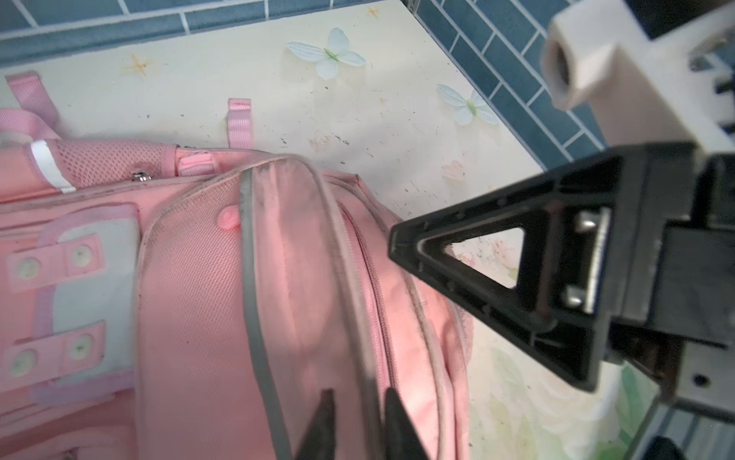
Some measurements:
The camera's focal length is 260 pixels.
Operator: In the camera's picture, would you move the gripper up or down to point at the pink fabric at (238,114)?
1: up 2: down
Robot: 1
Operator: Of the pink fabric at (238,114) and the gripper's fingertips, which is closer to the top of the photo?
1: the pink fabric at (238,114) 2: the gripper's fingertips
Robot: 1
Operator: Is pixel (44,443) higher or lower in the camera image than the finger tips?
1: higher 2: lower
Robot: 2
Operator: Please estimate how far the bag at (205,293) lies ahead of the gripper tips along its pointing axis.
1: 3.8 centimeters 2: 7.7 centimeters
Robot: 2
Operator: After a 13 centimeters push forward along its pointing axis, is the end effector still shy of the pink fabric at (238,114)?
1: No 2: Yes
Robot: 2
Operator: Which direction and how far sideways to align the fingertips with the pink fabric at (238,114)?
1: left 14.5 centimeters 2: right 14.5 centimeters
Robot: 1
